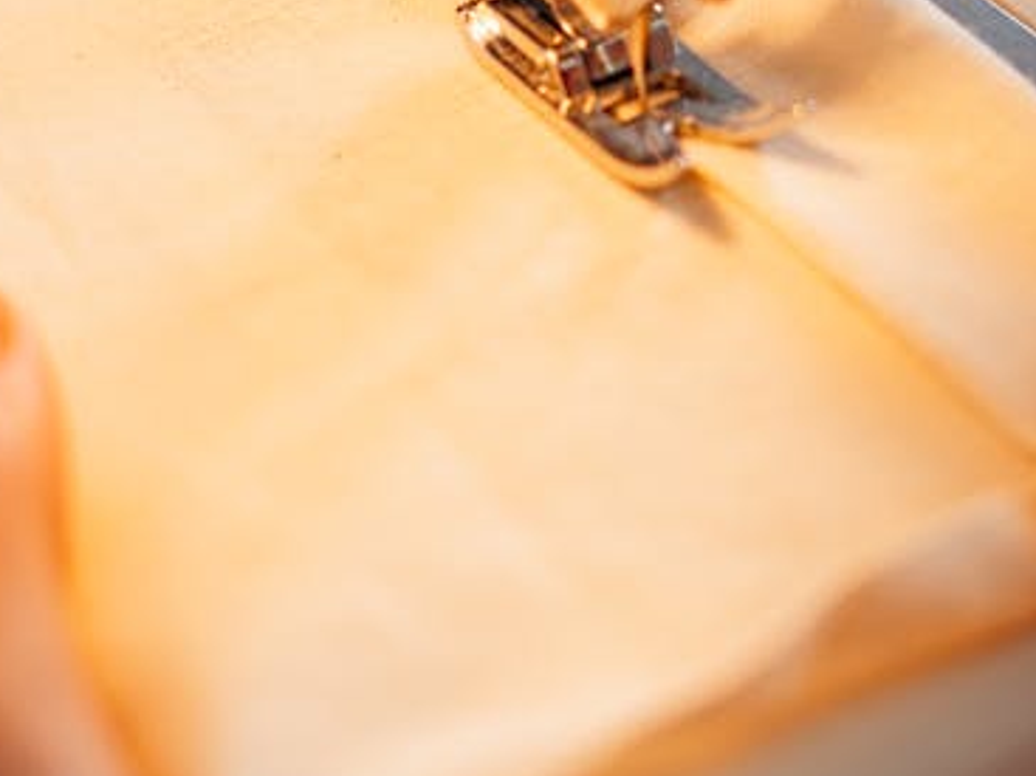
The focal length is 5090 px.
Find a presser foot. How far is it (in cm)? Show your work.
Position in the image: (613, 83)
Edge pixels: (461, 15), (760, 139)
Span in the image = sqrt((760 - 461)**2 + (139 - 15)**2) = 324 px
Real span ~ 2.6 cm
Depth = focal length * real span / span in the image = 5090 * 2.6 / 324 = 40.8 cm
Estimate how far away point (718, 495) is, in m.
0.375
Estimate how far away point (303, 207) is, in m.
0.403
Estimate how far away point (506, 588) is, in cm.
37.1
